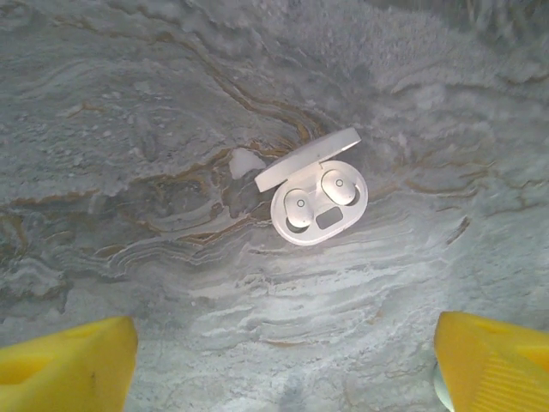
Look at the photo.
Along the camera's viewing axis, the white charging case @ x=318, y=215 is 19.3cm out.
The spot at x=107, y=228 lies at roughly 19.5cm from the camera.
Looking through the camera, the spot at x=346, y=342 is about 21.0cm away.
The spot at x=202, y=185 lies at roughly 20.4cm from the camera.
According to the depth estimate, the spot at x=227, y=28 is 21.1cm from the camera.
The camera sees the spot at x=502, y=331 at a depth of 7.6cm.
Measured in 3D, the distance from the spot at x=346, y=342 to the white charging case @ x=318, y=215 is 8.4cm.
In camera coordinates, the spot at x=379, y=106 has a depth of 22.1cm.
